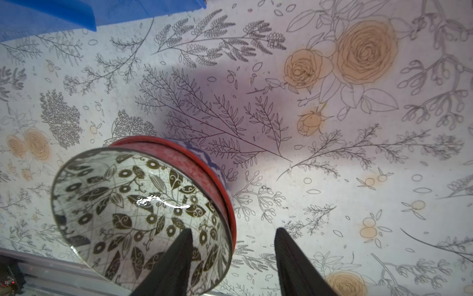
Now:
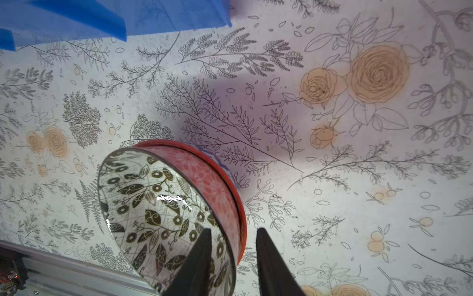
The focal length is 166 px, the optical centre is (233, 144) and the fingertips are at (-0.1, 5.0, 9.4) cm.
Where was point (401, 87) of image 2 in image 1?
[390, 65]
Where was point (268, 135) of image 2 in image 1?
[254, 124]
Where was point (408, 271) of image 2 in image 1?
[401, 255]
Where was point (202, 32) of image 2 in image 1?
[178, 17]
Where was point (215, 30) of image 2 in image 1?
[191, 14]
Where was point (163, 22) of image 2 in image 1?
[136, 8]
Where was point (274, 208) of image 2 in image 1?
[264, 200]
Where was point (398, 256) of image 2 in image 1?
[391, 241]
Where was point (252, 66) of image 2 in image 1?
[232, 52]
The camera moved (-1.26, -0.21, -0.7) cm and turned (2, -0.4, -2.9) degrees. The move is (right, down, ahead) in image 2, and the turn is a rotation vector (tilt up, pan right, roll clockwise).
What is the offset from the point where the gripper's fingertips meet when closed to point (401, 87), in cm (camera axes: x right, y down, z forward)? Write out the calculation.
Match in image 1: (390, 65)
Lens distortion: small
With the camera's turn undone = (390, 65) rotated by (-2, 0.4, 2.9) degrees = (393, 79)
Shift in x = 393 - 401 = -8 px, too small to triangulate
Depth by eye ~ 12.3 cm
Right of the camera ~ 12.4 cm
Down from the camera ~ -3.9 cm
From the fingertips = (right, down, depth) - fingertips = (12.4, -3.9, 12.3) - (-0.1, 5.0, 9.4) = (12.5, -8.9, 2.9) cm
Between the fingers? no
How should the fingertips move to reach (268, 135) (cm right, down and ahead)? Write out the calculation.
Match in image 1: (254, 124)
Lens distortion: small
With the camera's turn undone = (254, 124) rotated by (-2, 0.4, 2.9) degrees = (256, 131)
Shift in x = 256 - 268 = -12 px
Pixels from centre = 256 - 233 = 23 px
Depth = (focal length * move right - pixels from centre * move ahead) / shift = (166 * (-1.26) - 23 * (-0.7)) / (-12) = (-209.16 - (-16.1)) / (-12) = -193.06 / (-12) = 16.1 cm
Right of the camera = (x - centre x) * depth / focal length = (268 - 233) * 16.1 / 166 = 3.4 cm
Down from the camera = (y - centre y) * depth / focal length = (135 - 144) * 16.1 / 166 = -0.9 cm
From the fingertips = (right, down, depth) - fingertips = (3.4, -0.9, 16.1) - (-0.1, 5.0, 9.4) = (3.5, -5.9, 6.7) cm
Between the fingers? no
